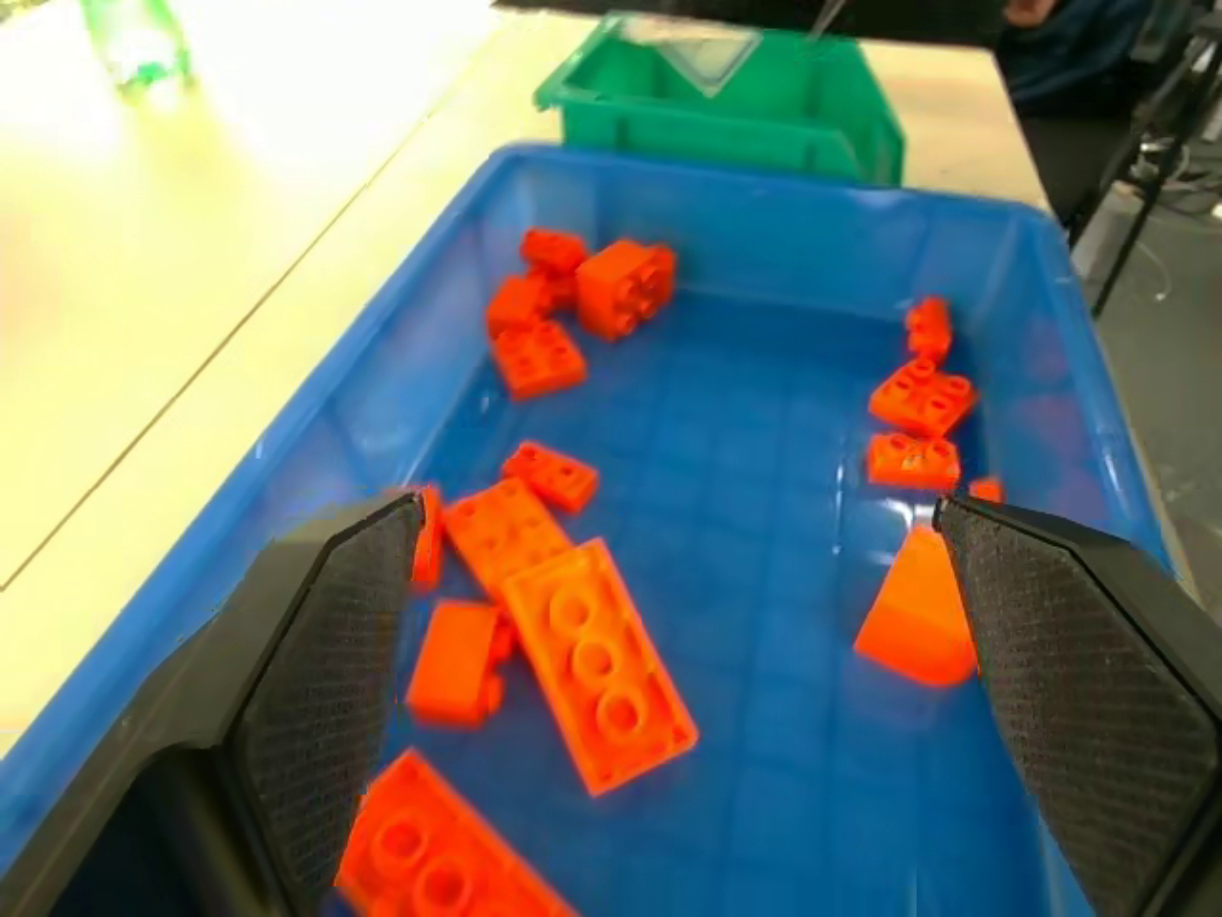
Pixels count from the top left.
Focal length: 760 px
Input: Which of the orange plate at pixel x=621, y=715 and the green bin at pixel x=804, y=106 is at the front, depth-wise?
Output: the orange plate
Input: Measured side to side, is the orange plate at pixel x=621, y=715 larger than 2 centimeters? Answer yes or no.
Output: yes
Input: Measure the orange plate at pixel x=621, y=715 for me, longest side. Round it.
Output: 6 centimeters
